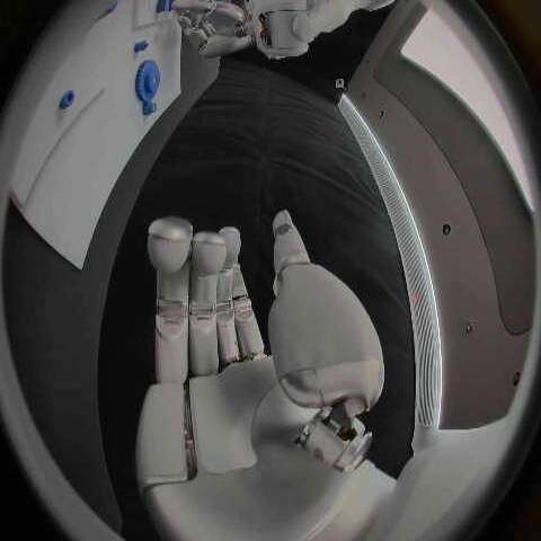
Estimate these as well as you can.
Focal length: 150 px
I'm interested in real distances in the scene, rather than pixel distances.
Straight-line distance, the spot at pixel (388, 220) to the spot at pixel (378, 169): 491 mm.
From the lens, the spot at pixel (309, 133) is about 1125 mm away.
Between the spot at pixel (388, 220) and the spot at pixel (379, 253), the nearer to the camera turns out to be the spot at pixel (379, 253).
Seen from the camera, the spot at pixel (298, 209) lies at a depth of 846 mm.
